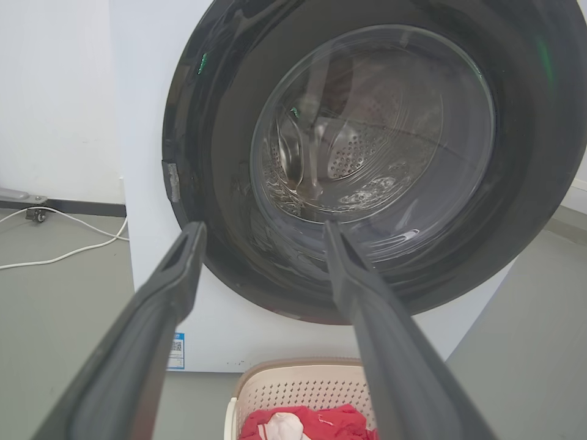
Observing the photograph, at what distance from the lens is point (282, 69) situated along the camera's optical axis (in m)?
0.312

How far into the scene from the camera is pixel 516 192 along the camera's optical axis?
1.289 feet

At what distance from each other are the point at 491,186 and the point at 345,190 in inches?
7.28

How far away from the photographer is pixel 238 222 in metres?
0.382

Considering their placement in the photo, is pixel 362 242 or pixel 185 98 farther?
pixel 362 242

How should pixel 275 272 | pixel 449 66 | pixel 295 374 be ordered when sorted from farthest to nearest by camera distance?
pixel 295 374
pixel 275 272
pixel 449 66

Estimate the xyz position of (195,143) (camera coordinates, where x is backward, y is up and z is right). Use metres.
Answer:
(-0.315, 0.082, -0.106)

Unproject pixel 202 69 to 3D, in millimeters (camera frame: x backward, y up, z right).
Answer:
(-278, 145, -88)

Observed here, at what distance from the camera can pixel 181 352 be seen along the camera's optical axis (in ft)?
1.768

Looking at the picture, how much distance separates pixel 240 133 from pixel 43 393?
0.614m

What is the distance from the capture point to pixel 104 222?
996 mm

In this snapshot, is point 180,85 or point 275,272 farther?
point 275,272

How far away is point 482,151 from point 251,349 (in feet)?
1.587

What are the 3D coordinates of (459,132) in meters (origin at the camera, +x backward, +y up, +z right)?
(-0.394, 0.113, 0.212)

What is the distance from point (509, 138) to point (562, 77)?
0.076 meters

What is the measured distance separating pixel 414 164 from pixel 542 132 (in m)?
0.145

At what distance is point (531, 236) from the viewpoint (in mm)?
413

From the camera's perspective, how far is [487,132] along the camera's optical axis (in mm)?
372

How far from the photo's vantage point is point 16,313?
64.2 cm

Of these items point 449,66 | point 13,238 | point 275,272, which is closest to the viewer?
point 449,66

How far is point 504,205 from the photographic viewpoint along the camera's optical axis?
404 millimetres

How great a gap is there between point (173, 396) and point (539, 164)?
27.02 inches

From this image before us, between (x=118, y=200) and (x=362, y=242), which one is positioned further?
(x=118, y=200)
